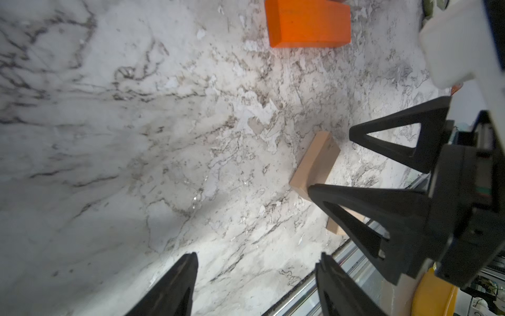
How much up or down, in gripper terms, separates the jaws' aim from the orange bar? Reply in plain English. To line the gripper up with the orange bar in its own frame, it must move 0.114 m up.
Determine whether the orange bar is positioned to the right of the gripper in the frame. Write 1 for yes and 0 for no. 1
